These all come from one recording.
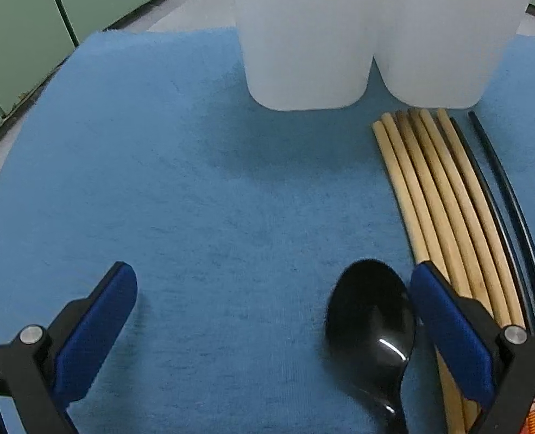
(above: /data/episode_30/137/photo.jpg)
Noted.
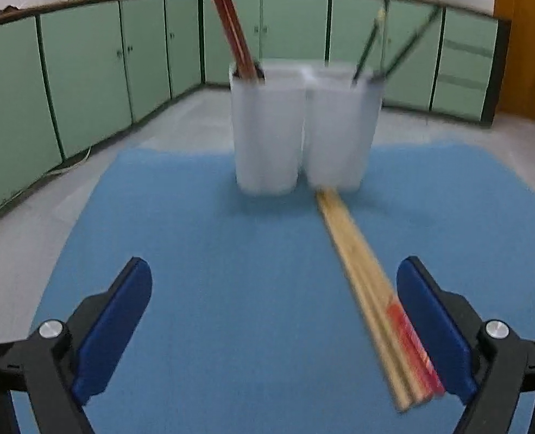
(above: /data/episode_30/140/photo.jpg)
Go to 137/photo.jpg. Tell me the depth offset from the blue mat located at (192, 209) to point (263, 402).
Just about -4.1 cm.
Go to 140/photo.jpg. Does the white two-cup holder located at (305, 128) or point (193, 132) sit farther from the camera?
Point (193, 132), it's more distant.
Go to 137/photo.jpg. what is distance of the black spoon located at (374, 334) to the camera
That's 9.7 cm.
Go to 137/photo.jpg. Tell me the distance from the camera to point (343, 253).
Around 13.1 cm.
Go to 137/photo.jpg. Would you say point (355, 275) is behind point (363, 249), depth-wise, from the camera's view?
no
